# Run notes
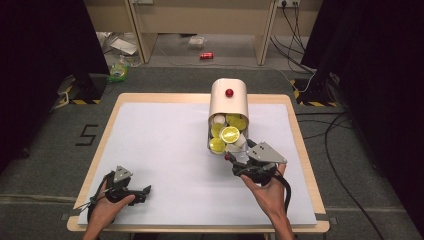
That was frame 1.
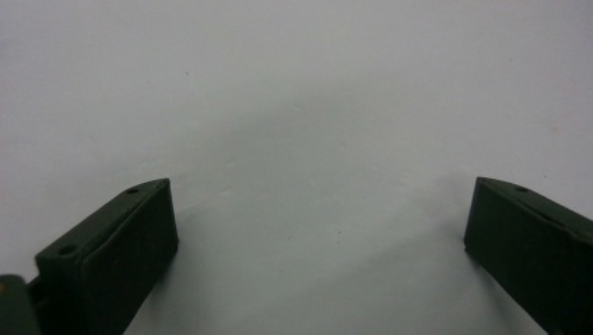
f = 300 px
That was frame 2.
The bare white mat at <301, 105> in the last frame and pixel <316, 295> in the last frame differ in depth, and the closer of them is pixel <316, 295> in the last frame.
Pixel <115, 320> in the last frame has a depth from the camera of 6.8 cm.
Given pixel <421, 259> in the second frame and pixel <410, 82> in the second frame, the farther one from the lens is pixel <410, 82> in the second frame.
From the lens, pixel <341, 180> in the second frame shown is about 13.5 cm away.
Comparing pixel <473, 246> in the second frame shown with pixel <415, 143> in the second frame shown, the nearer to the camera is pixel <473, 246> in the second frame shown.
